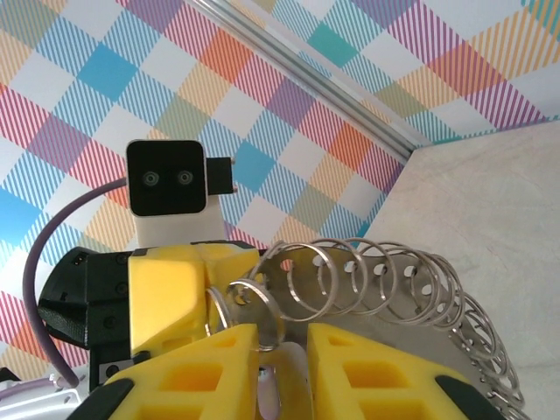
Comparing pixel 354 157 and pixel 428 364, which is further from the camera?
pixel 354 157

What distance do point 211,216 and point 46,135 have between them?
25.96 inches

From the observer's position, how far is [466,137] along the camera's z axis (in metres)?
0.672

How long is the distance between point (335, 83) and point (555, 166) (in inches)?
18.33

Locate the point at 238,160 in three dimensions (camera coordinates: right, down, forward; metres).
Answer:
(-0.083, -0.113, 0.767)

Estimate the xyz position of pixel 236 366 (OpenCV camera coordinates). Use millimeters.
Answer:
(-8, 31, 68)

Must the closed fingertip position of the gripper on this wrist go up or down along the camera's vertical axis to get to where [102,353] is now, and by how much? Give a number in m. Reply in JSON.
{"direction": "down", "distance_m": 0.033}

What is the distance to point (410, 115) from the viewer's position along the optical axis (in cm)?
72.0

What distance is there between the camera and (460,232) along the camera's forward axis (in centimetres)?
51.9

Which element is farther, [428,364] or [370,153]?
[370,153]

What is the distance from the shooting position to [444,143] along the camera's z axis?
0.695 m

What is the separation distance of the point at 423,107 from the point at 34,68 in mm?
767

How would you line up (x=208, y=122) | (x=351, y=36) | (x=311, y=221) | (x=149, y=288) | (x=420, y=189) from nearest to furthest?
(x=149, y=288) → (x=351, y=36) → (x=420, y=189) → (x=208, y=122) → (x=311, y=221)

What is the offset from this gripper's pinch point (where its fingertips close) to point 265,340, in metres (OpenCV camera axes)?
(-0.005, 0.006, 0.016)

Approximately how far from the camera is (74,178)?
0.696 meters

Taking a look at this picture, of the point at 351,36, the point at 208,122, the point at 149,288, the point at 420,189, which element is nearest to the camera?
the point at 149,288

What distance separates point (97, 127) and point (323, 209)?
0.520 metres

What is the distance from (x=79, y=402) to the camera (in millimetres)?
286

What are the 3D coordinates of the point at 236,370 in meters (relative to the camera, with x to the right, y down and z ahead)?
(-0.008, 0.031, 0.067)

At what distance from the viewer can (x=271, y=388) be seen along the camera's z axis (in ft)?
0.352

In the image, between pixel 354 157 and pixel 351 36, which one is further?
pixel 354 157

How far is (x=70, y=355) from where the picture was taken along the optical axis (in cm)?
70.0

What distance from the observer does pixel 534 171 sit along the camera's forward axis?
463 millimetres

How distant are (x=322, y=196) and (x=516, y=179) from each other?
1.332ft

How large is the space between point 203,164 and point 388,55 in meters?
0.521

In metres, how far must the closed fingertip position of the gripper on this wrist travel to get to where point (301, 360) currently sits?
0.021

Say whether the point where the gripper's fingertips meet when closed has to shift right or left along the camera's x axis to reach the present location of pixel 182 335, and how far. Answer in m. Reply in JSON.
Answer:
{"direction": "left", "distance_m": 0.031}
